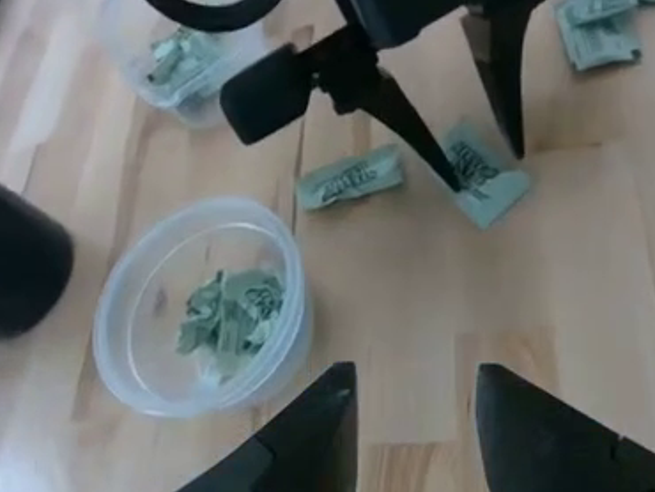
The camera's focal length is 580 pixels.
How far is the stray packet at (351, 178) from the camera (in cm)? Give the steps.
True span ≈ 6.1 cm
Opposite edges: (296, 196), (399, 163)
Span in the image = √((399 − 296)² + (196 − 163)²) = 108 px
Distance from the camera = focal length × true span / span in the image = 580 × 6.1 / 108 = 32.8 cm
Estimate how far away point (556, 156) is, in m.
0.284
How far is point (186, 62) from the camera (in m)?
0.401
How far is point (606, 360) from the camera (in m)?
0.236
